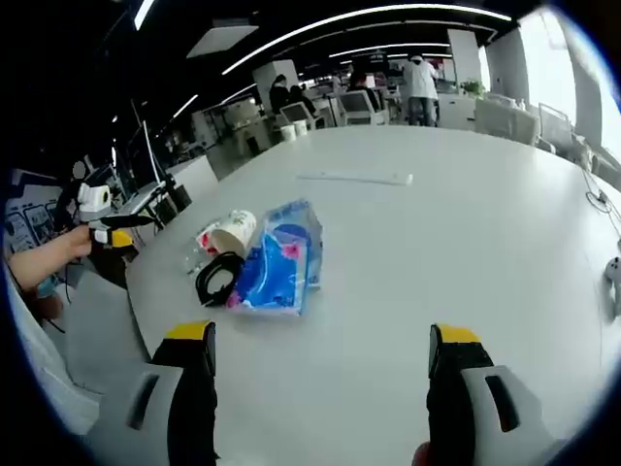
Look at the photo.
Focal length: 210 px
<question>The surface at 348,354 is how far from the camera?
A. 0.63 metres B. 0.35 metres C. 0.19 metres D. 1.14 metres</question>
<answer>C.</answer>
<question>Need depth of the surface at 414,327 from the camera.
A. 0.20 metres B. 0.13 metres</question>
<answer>A.</answer>
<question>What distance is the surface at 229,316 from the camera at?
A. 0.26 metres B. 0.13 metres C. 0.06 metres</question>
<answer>A.</answer>
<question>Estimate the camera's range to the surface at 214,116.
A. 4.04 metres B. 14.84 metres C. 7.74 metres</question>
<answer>A.</answer>
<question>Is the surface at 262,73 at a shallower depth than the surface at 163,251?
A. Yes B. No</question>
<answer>B.</answer>
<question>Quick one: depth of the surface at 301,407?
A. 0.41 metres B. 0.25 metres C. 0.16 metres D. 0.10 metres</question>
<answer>C.</answer>
